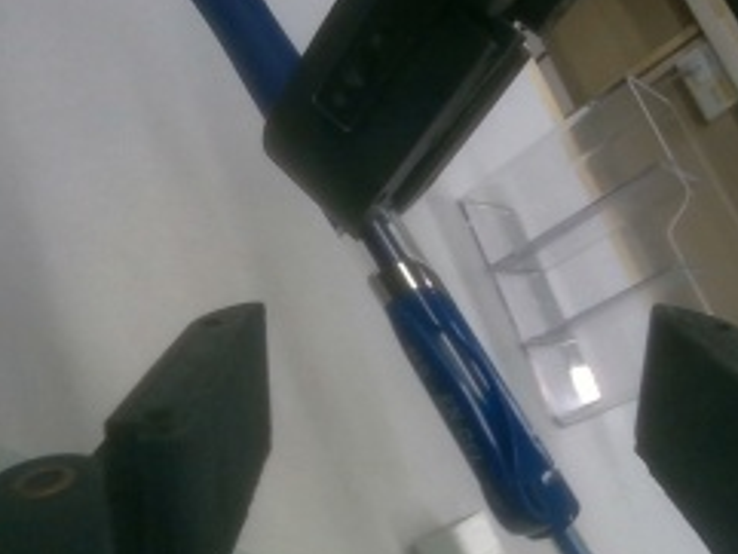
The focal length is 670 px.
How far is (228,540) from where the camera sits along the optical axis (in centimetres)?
7.9

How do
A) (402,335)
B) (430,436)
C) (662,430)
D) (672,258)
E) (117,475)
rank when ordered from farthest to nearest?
1. (672,258)
2. (430,436)
3. (402,335)
4. (662,430)
5. (117,475)

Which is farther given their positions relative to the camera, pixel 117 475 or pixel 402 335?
pixel 402 335

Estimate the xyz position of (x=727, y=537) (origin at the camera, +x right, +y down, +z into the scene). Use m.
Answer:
(0.044, 0.032, 0.078)

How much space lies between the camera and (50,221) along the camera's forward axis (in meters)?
0.181

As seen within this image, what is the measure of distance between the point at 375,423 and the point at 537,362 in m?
0.116

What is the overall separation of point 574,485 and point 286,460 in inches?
6.23

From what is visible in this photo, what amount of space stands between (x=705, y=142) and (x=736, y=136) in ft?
0.221

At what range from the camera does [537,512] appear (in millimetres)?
110

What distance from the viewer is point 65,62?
8.31 inches

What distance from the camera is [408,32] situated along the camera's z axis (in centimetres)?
9.5

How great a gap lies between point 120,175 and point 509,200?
0.186m

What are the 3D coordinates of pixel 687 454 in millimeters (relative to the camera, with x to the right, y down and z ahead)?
(43, 24, 87)

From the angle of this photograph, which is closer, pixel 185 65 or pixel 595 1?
pixel 185 65

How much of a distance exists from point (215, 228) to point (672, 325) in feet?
0.527

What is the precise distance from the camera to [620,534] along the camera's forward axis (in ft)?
0.987

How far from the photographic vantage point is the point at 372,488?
8.34 inches

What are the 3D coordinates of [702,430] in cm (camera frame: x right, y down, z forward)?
(4.3, 2.0, 8.4)

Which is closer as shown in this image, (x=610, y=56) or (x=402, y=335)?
(x=402, y=335)

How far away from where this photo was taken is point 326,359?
0.742 feet

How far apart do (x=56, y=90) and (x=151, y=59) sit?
44 mm

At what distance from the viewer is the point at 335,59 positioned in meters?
0.102

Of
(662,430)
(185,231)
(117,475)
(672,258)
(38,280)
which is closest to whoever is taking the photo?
(117,475)
